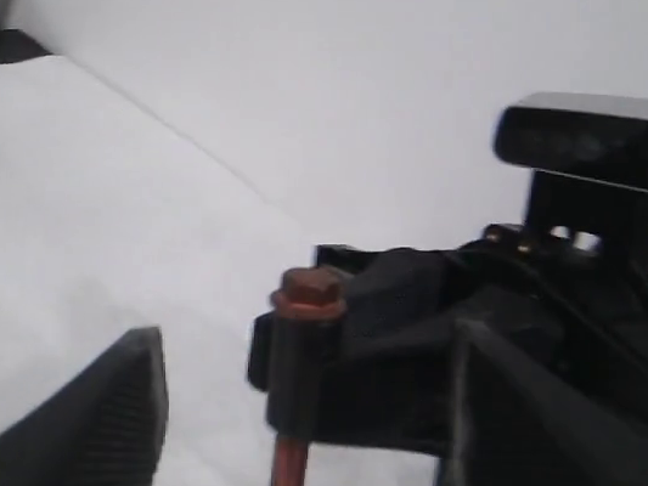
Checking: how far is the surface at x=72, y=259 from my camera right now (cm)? 45.0 cm
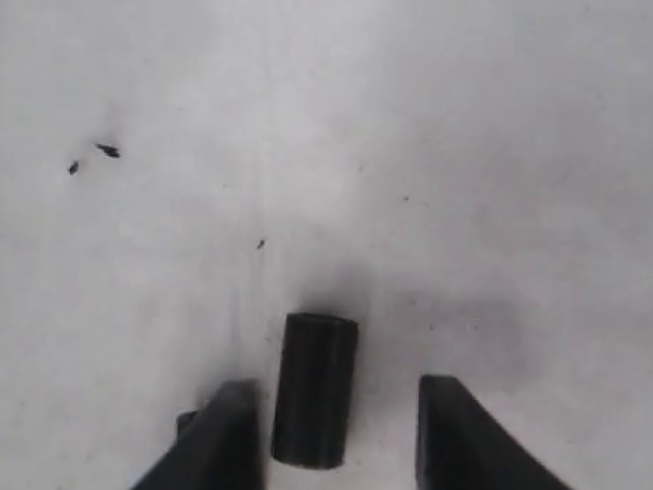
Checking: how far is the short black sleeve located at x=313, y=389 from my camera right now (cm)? 16.1 cm
